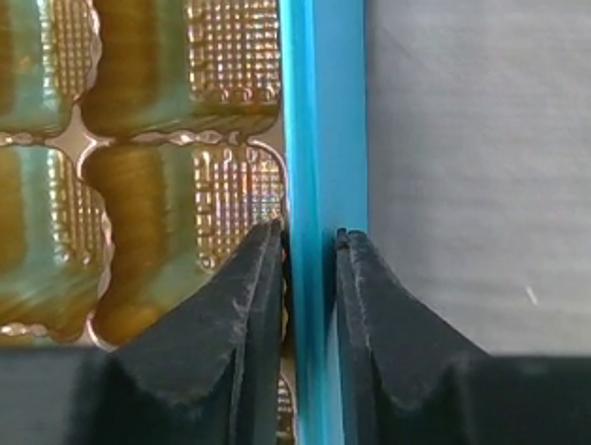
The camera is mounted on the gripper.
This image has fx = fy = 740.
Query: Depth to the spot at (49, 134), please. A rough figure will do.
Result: The estimated depth of the spot at (49, 134) from the camera is 19 cm.
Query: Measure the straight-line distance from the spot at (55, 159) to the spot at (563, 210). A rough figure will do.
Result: The distance of the spot at (55, 159) from the spot at (563, 210) is about 13 cm.
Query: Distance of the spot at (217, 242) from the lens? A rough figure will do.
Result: The camera sees the spot at (217, 242) at a depth of 18 cm.
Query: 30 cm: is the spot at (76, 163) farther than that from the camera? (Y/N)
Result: N
